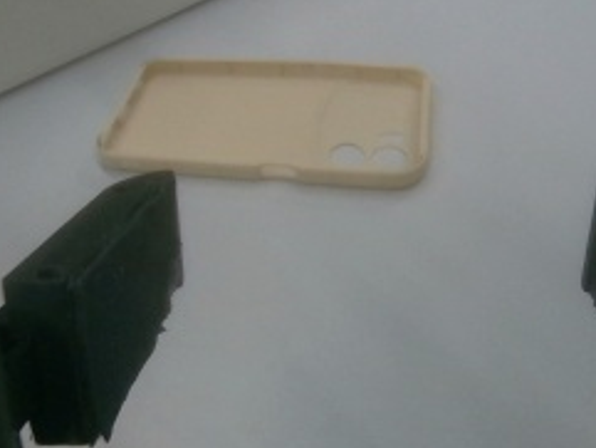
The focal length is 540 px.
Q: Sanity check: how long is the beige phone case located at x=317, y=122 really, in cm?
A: 17 centimeters
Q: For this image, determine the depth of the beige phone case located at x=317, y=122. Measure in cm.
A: 29 centimeters
